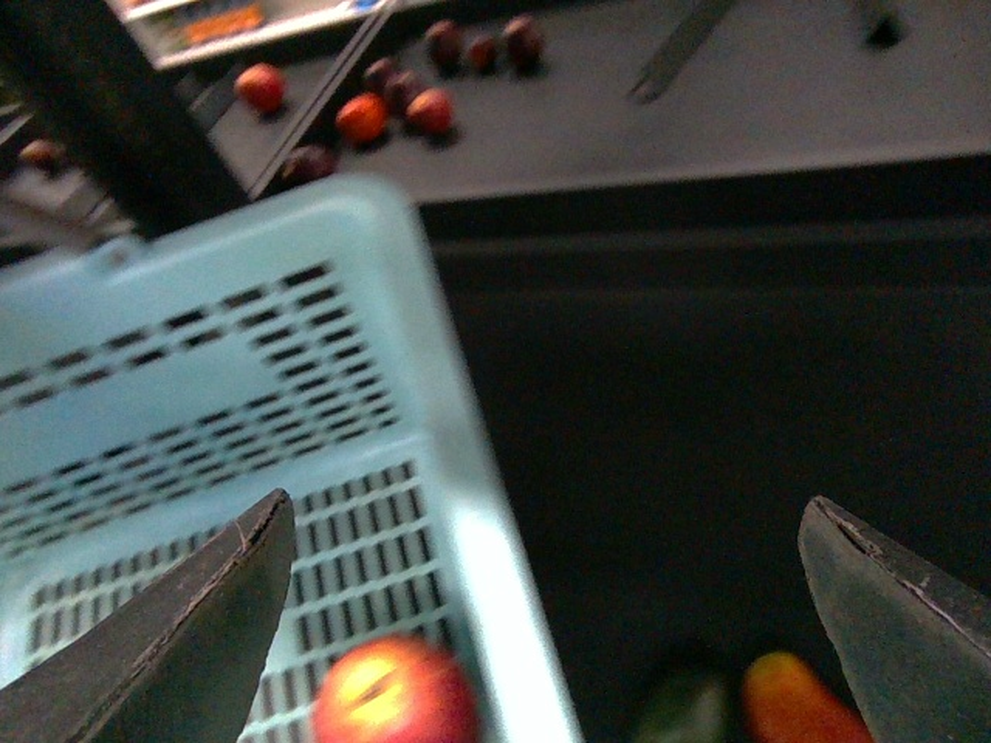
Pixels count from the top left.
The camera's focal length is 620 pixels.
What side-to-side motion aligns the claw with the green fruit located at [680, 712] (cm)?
Close to 11.6 centimeters right.
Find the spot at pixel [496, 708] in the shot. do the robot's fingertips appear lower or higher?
The robot's fingertips are higher in the shot.
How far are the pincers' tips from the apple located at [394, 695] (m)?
Estimated at 0.206 meters.
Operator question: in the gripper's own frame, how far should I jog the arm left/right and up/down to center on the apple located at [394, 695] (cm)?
It's 5.2 centimeters left and 18.0 centimeters down.
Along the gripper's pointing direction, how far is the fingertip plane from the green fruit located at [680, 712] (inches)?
Around 6.6 inches forward.
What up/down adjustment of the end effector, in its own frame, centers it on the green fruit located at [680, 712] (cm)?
The gripper should go 33.1 centimeters down.
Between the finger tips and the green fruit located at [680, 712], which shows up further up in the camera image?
The finger tips are further up in the camera image.
